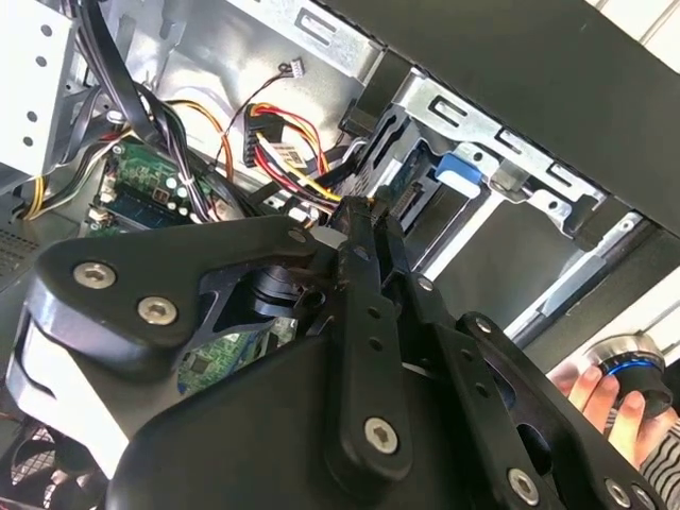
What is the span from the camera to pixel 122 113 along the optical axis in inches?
7.25

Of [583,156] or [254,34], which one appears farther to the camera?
[254,34]

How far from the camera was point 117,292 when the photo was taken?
0.069 metres

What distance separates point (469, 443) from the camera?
0.071 m

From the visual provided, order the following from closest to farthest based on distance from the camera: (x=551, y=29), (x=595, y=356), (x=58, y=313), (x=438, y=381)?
(x=58, y=313), (x=438, y=381), (x=551, y=29), (x=595, y=356)

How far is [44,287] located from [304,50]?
0.255 metres

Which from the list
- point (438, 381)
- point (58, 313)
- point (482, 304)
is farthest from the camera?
point (482, 304)

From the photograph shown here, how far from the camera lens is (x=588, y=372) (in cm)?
38.8

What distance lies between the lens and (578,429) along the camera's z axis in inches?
3.55

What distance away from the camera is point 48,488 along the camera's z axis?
313 millimetres

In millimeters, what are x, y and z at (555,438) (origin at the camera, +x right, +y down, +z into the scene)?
(48, 41, 92)

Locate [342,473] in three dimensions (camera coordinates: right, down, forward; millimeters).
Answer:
(1, 31, 60)

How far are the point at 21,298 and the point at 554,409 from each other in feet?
1.122

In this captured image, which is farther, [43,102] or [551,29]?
[43,102]

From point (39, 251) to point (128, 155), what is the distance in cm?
9.6

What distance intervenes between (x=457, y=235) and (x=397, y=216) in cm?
2.5

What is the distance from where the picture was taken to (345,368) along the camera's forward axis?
7.3 centimetres

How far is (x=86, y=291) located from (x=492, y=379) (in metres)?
0.078

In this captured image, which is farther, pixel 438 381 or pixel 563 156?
pixel 563 156

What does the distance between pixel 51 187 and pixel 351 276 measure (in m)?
0.312

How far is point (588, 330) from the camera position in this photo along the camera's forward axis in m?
0.167

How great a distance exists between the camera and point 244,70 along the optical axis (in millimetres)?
284

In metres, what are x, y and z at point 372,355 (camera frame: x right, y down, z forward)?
(0.006, 0.019, 0.078)
